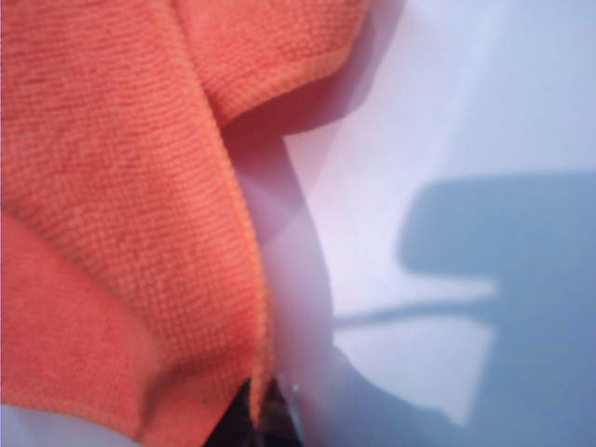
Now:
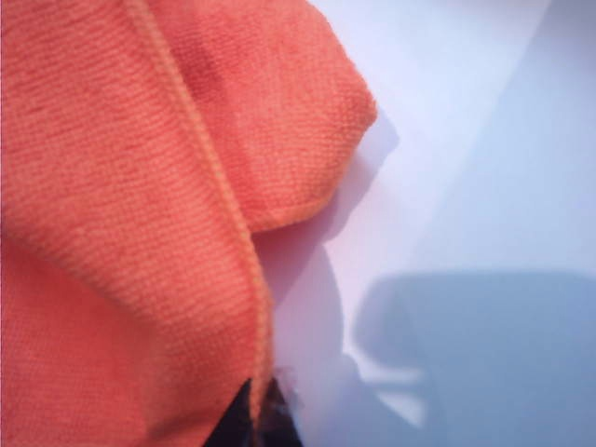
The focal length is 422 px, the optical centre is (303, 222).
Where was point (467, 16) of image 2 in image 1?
out of view
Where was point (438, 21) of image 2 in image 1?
out of view
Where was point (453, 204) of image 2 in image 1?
[485, 56]
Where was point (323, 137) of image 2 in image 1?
out of view
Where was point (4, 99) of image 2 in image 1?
out of view
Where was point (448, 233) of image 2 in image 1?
[482, 95]
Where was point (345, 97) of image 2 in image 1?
out of view
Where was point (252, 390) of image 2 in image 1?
on the gripper
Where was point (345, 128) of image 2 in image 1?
out of view
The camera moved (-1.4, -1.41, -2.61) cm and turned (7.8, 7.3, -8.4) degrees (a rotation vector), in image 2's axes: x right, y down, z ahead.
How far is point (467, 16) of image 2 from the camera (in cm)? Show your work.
In image 1: out of view, so can't triangulate
Estimated depth ≈ 15.3 cm
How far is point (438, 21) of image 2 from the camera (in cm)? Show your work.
In image 1: out of view, so can't triangulate
Estimated depth ≈ 15.5 cm
